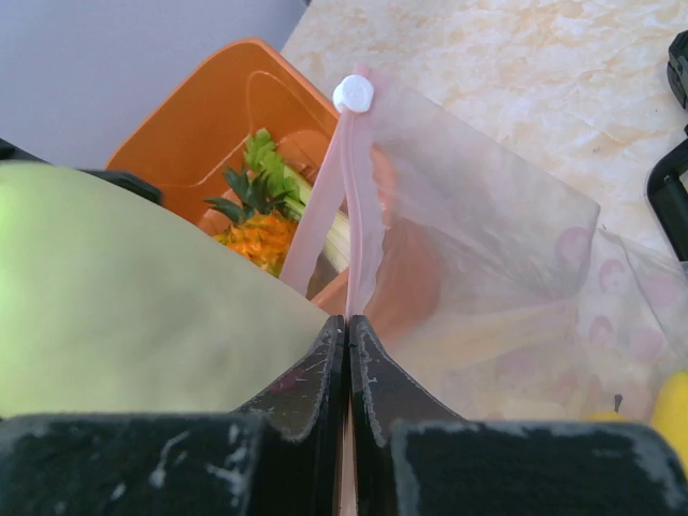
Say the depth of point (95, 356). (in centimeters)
12.4 centimeters, roughly.

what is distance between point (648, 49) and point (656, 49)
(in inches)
It comes to 0.3 inches.

